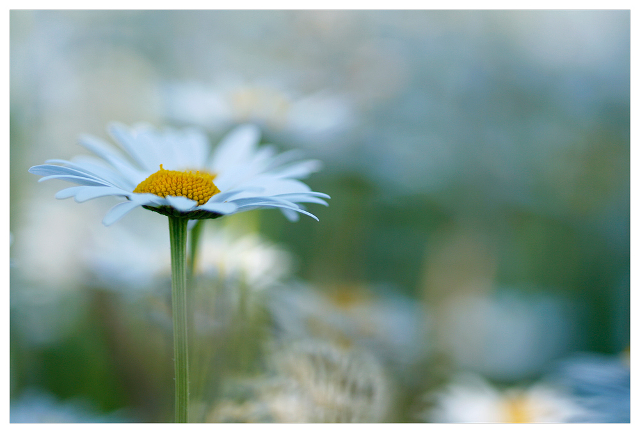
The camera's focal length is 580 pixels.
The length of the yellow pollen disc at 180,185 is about 14 millimetres.
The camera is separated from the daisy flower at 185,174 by 99 millimetres.
